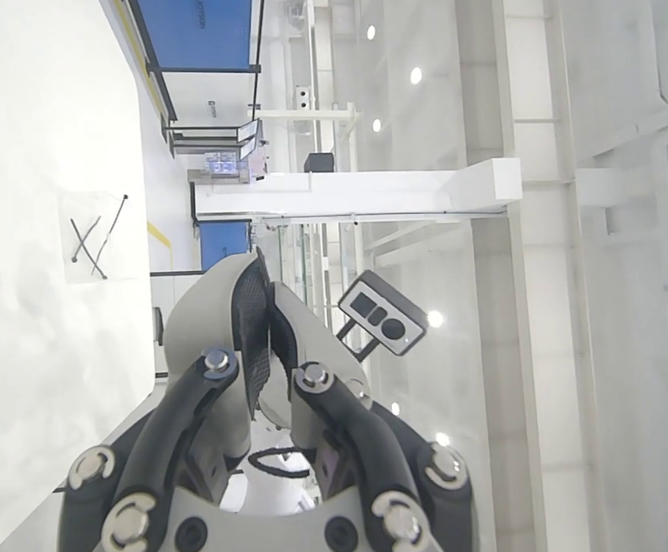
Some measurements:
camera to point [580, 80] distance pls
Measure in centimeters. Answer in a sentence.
Point [580, 80] has a depth from the camera of 313.3 centimeters.
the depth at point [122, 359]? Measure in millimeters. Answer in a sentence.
The range from the camera to point [122, 359] is 478 millimeters.
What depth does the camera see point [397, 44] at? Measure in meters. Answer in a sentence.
Along the camera's viewing axis, point [397, 44] is 4.371 meters out.
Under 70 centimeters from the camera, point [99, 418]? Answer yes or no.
yes
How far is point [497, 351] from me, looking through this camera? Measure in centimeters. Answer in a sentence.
The distance between the lens and point [497, 351] is 340.2 centimeters.
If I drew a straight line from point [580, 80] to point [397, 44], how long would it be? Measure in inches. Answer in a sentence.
Going straight from point [580, 80] to point [397, 44] covers 80.9 inches.
